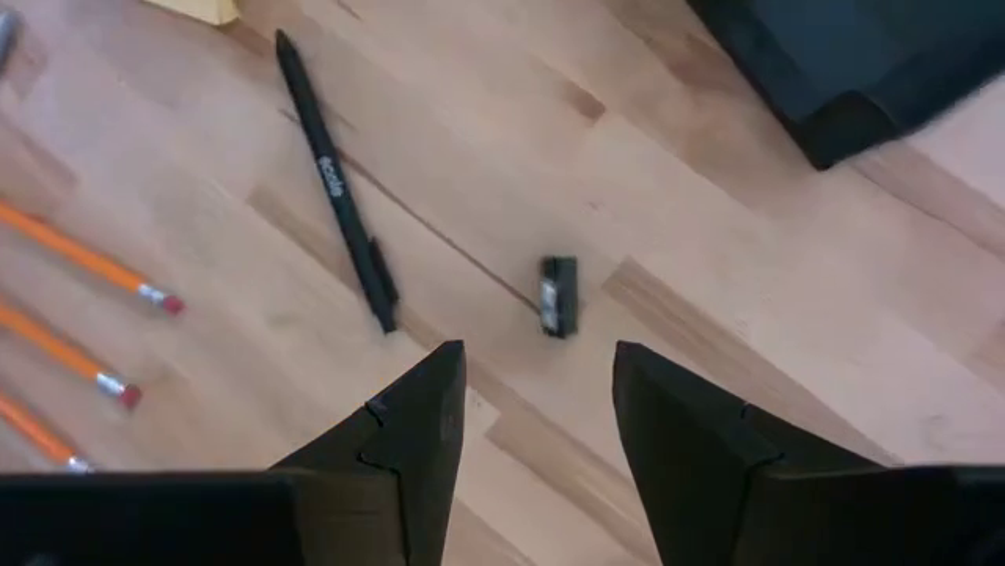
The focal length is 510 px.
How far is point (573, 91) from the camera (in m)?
0.217
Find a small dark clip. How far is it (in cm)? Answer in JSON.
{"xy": [559, 294], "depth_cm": 21.3}
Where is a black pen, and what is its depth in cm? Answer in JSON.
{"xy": [335, 180], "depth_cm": 22.4}
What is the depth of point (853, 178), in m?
0.202
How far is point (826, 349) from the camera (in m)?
0.204
